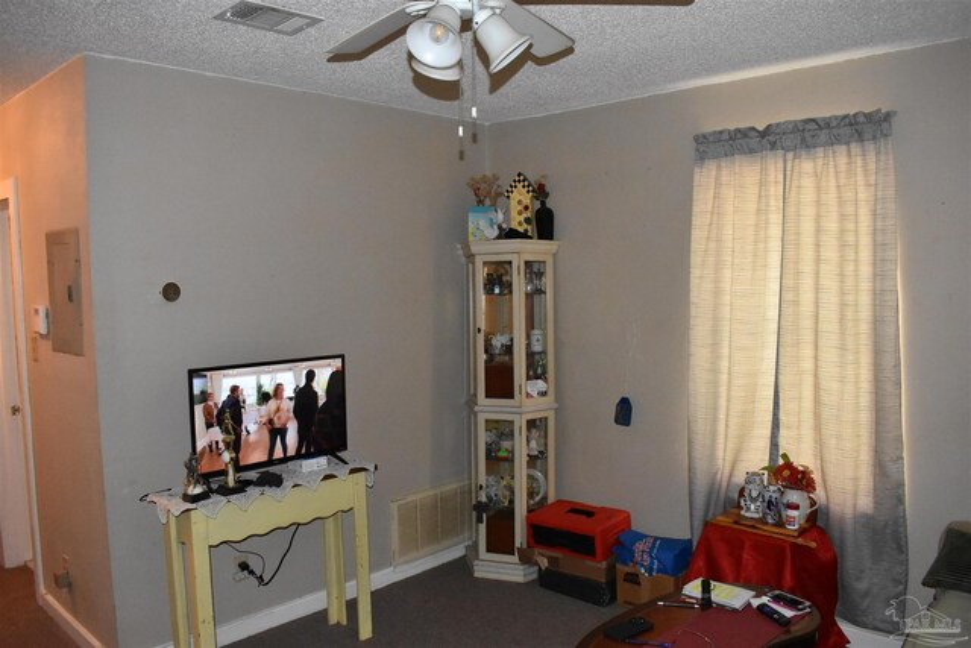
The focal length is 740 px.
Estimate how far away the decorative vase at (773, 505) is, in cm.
327.5
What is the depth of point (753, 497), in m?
3.369
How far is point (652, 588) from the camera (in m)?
3.713
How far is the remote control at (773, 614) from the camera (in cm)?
265.4
